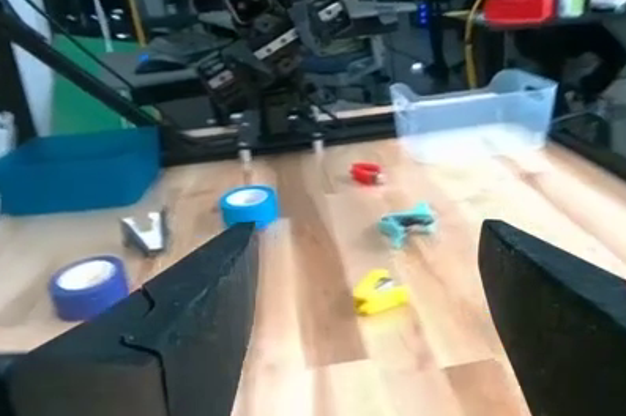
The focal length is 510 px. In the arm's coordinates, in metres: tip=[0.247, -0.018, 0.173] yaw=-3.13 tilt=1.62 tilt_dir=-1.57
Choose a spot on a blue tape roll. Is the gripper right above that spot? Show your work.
Blue tape roll: at (89, 286)
Going straight down, the gripper lands: below the image
Offset right in the image ~ -0.229 m
Offset up in the image ~ 0.269 m
Image right, in the arm's axes = (cos(yaw), sin(yaw)) = (cos(-3.13), sin(-3.13)) = (-1.000, -0.012)
Image up, in the arm's axes = (-sin(yaw), cos(yaw)) = (0.012, -1.000)
Move = offset right * image right + offset up * image up = -0.229 * (-1.000, -0.012) + 0.269 * (0.012, -1.000) = (0.232, -0.266) m
Goal = tip + move = (0.247, -0.018) + (0.232, -0.266) = (0.479, -0.284) m
Distance to move = sqrt(0.232**2 + (-0.266)**2) = 0.353 m
Lined up (within 0.02 m)? 0.353 >= 0.02, so no
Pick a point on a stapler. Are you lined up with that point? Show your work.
Stapler: at (407, 222)
Going straight down, the gripper lands: below the image
Offset right in the image ~ 0.046 m
Offset up in the image ~ 0.356 m
Image right, in the arm's axes = (cos(yaw), sin(yaw)) = (cos(-3.13), sin(-3.13)) = (-1.000, -0.012)
Image up, in the arm's axes = (-sin(yaw), cos(yaw)) = (0.012, -1.000)
Move = offset right * image right + offset up * image up = 0.046 * (-1.000, -0.012) + 0.356 * (0.012, -1.000) = (-0.042, -0.357) m
Goal = tip + move = (0.247, -0.018) + (-0.042, -0.357) = (0.205, -0.375) m
Distance to move = sqrt((-0.042)**2 + (-0.357)**2) = 0.359 m
Lined up (within 0.02 m)? 0.359 >= 0.02, so no
